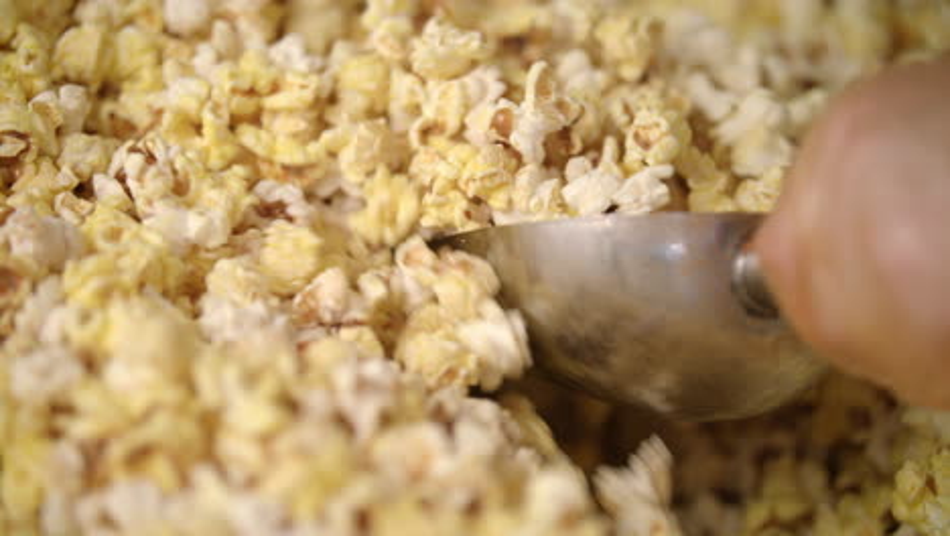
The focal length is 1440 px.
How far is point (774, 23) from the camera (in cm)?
60.1
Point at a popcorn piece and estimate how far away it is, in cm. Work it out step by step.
Location: (536, 114)
Endpoints: (522, 157), (553, 78)
Size in the image = sqrt((553 - 522)^2 + (157 - 78)^2) = 85 px
Actual size: about 2.7 cm
Depth = focal length * actual size / size in the image = 1440 * 2.7 / 85 = 45.7 cm
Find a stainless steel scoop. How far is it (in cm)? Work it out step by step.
Location: (650, 311)
Endpoints: (443, 238), (817, 372)
Size in the image = sqrt((817 - 443)^2 + (372 - 238)^2) = 397 px
Actual size: about 11.8 cm
Depth = focal length * actual size / size in the image = 1440 * 11.8 / 397 = 42.8 cm
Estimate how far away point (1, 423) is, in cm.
37.5
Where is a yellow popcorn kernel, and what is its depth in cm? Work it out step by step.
Location: (120, 260)
Endpoints: (65, 269), (181, 258)
Size in the image = sqrt((181 - 65)^2 + (269 - 258)^2) = 117 px
Actual size: about 3.3 cm
Depth = focal length * actual size / size in the image = 1440 * 3.3 / 117 = 40.6 cm
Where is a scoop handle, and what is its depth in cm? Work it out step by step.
Location: (752, 285)
Endpoints: (739, 248), (766, 317)
Size in the image = sqrt((766 - 739)^2 + (317 - 248)^2) = 74 px
Actual size: about 2.1 cm
Depth = focal length * actual size / size in the image = 1440 * 2.1 / 74 = 40.9 cm
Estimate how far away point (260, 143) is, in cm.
47.3
